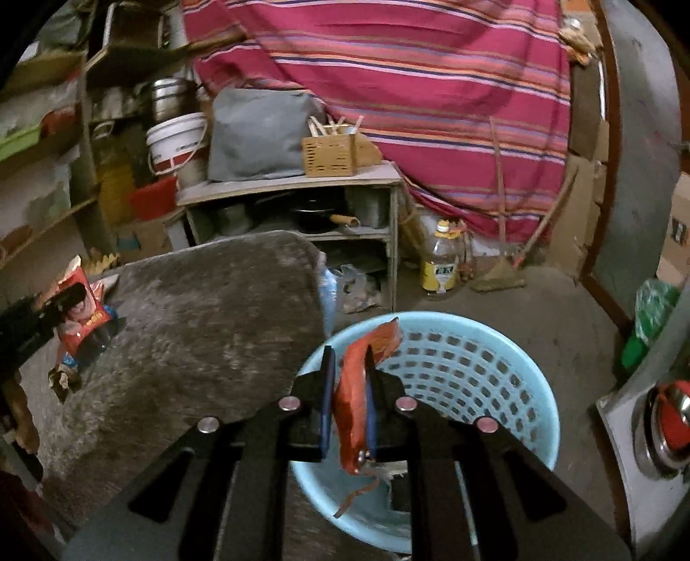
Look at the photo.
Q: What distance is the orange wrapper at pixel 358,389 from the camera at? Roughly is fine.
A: 0.09 m.
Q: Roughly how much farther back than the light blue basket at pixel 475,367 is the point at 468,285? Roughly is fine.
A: 0.89 m.
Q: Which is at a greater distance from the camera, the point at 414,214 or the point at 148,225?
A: The point at 414,214.
